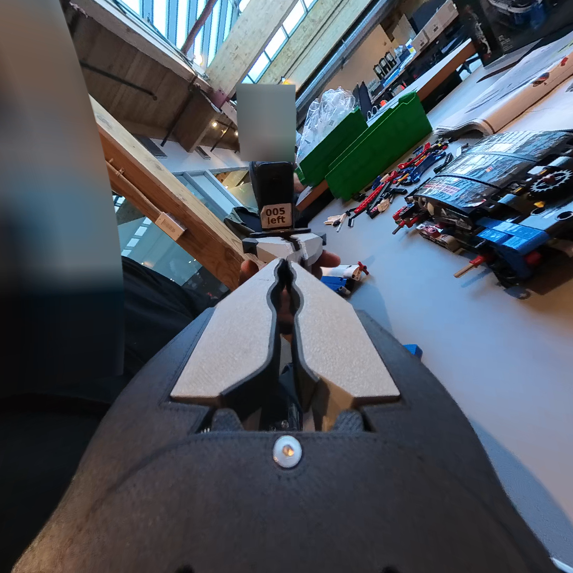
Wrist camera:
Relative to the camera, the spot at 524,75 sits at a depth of 38.7 centimeters.
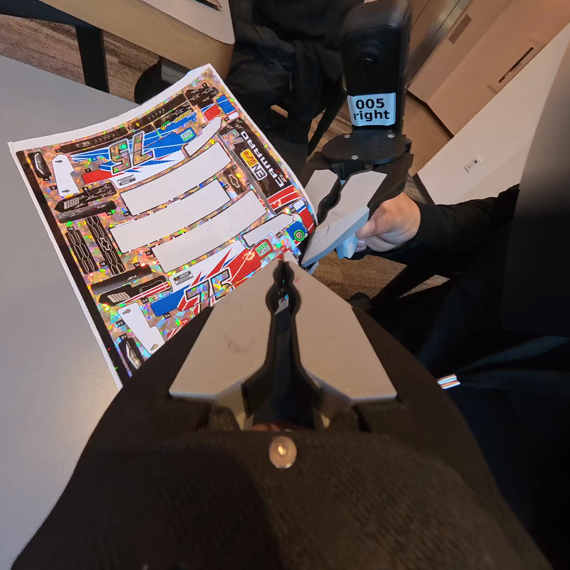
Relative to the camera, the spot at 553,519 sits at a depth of 13.3 centimeters.
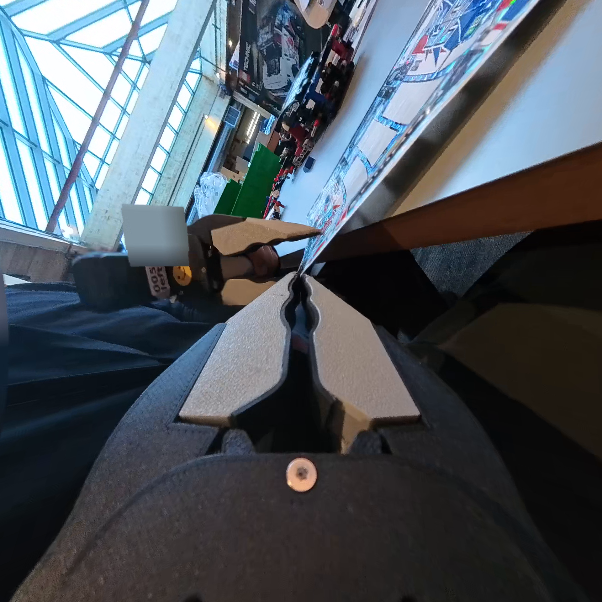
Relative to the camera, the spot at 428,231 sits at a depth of 12.4 centimeters.
